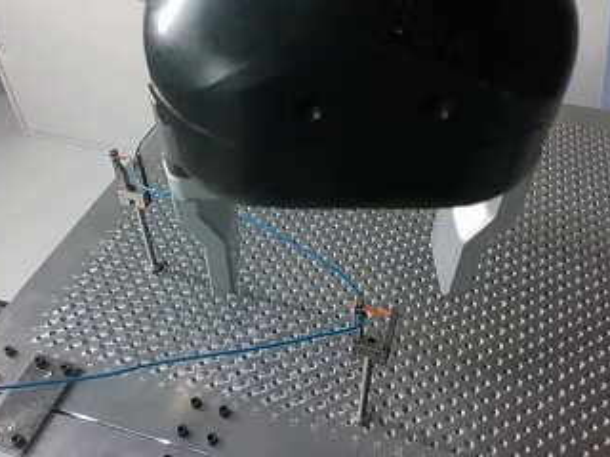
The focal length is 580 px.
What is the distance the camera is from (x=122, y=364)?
1.944ft

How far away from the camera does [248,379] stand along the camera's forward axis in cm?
58.0

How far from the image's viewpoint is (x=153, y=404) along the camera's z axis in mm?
559

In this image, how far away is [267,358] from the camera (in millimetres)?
598

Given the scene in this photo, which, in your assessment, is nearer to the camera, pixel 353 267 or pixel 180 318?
pixel 180 318

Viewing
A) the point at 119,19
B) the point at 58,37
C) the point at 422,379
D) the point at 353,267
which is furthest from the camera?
the point at 58,37

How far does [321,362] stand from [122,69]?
4.743ft

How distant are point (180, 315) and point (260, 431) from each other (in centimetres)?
16.9

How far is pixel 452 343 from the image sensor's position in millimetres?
615

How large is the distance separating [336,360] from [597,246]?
14.52 inches

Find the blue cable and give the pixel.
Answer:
(319,258)

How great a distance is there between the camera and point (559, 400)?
1.858 ft

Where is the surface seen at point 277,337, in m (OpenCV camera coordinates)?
(-0.030, 0.118, 0.619)

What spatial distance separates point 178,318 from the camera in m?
0.64

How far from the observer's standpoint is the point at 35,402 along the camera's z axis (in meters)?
0.56

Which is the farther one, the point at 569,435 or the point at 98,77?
the point at 98,77

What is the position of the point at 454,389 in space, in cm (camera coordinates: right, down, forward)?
(14.8, 16.0, 57.5)

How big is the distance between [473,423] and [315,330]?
183 millimetres
